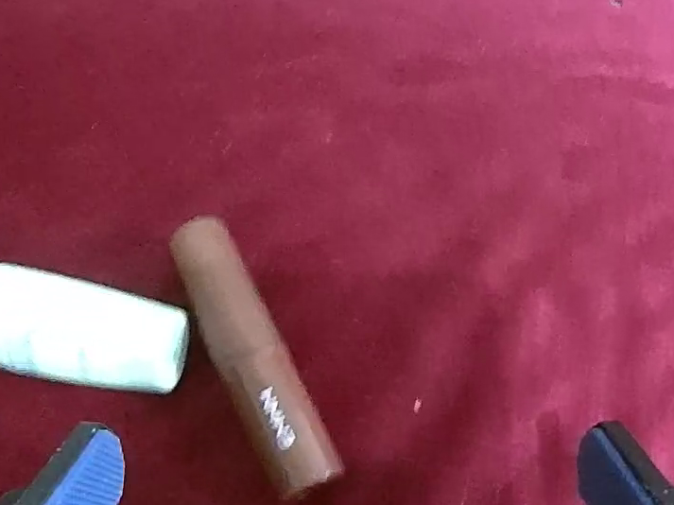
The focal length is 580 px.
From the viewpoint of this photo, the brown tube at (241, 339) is 5 inches away.
